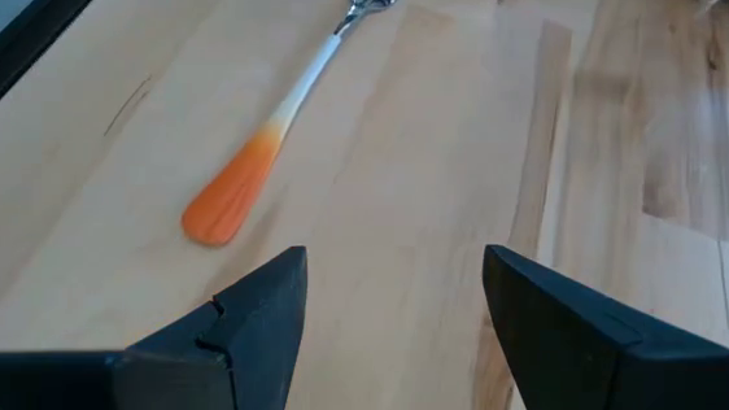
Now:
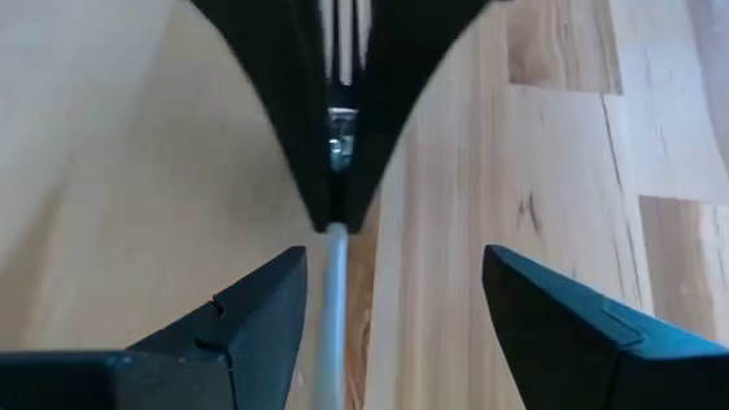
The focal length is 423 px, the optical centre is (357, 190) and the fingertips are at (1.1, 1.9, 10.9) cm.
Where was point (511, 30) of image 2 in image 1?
[648, 167]
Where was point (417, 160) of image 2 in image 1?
[562, 264]
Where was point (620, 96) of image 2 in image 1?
out of view
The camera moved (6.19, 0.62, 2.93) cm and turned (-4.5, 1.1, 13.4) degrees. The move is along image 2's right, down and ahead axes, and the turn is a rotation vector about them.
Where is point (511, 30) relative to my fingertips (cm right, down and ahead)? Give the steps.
Match in image 1: (648, 167)
Lens distortion: small
Without the rotation = (648, 167) rotated by (4.5, -1.1, -13.4) degrees = (623, 68)
Disparity in x = 623 − 511 = 112 px
Pixels from centre = 623 − 357 = 266 px
Depth = (focal length × move right − pixels from centre × move ahead) / disparity = (423 × 6.19 − 266 × 2.93) / 112 = (2618.37 − 779.38) / 112 = 1838.99 / 112 = 16.4 cm
Right of the camera = (x − centre x) × depth / focal length = (511 − 357) × 16.4 / 423 = 6.0 cm
Down from the camera = (y − centre y) × depth / focal length = (30 − 190) × 16.4 / 423 = -6.2 cm
Offset = (right, down, depth) − fingertips = (6.0, -6.2, 16.4) − (1.1, 1.9, 10.9) = (4.9, -8.1, 5.5) cm
Between the fingers? no
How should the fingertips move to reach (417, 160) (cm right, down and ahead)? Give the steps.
Match in image 1: (562, 264)
Lens distortion: small
Without the rotation = (562, 264) rotated by (4.5, -1.1, -13.4) degrees = (558, 182)
Disparity in x = 558 − 417 = 141 px
Pixels from centre = 558 − 357 = 201 px
Depth = (focal length × move right − pixels from centre × move ahead) / disparity = (423 × 6.19 − 201 × 2.93) / 141 = (2618.37 − 588.93) / 141 = 2029.44 / 141 = 14.4 cm
Right of the camera = (x − centre x) × depth / focal length = (417 − 357) × 14.4 / 423 = 2.0 cm
Down from the camera = (y − centre y) × depth / focal length = (160 − 190) × 14.4 / 423 = -1.0 cm
Offset = (right, down, depth) − fingertips = (2.0, -1.0, 14.4) − (1.1, 1.9, 10.9) = (0.9, -2.9, 3.5) cm
Between the fingers? no
